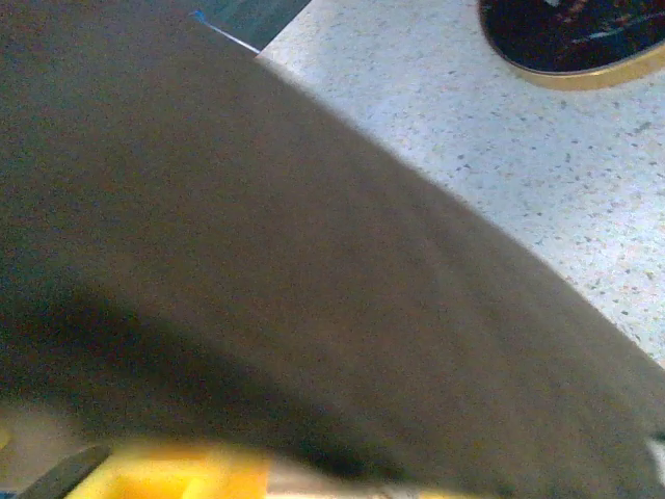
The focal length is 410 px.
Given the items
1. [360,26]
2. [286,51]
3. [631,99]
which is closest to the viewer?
[631,99]

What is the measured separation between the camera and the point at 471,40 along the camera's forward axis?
30.3cm

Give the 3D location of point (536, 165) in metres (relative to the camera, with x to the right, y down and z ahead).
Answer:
(0.131, -0.057, 0.260)

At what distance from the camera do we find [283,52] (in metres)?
0.48

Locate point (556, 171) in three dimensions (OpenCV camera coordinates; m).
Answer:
(0.138, -0.051, 0.251)

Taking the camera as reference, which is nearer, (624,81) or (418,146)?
(624,81)

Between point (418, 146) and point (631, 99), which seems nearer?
point (631, 99)

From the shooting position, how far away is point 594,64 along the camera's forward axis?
22.6 cm

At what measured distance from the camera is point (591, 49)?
0.23m

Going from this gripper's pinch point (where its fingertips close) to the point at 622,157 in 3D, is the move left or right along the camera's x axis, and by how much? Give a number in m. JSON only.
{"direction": "right", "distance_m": 0.162}

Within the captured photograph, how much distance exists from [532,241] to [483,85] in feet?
0.39

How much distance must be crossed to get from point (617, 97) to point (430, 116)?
127mm

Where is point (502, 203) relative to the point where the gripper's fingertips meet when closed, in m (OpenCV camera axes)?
(0.112, -0.069, 0.181)

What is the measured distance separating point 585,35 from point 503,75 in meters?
0.06

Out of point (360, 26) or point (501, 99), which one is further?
point (360, 26)

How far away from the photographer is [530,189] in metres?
0.26

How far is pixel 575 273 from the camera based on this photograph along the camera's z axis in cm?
23.9

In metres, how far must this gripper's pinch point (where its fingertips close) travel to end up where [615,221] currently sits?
0.21

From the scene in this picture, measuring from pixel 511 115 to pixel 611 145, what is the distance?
6.6cm

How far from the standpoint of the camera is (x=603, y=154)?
0.23 m

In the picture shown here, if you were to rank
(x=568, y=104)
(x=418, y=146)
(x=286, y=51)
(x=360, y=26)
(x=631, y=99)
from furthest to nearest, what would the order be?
(x=286, y=51)
(x=360, y=26)
(x=418, y=146)
(x=568, y=104)
(x=631, y=99)

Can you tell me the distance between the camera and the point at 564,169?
9.77 inches

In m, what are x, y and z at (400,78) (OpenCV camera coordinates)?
(0.057, -0.150, 0.348)

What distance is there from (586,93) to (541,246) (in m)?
0.10

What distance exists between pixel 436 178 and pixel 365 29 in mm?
177

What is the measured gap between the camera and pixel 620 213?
0.739ft
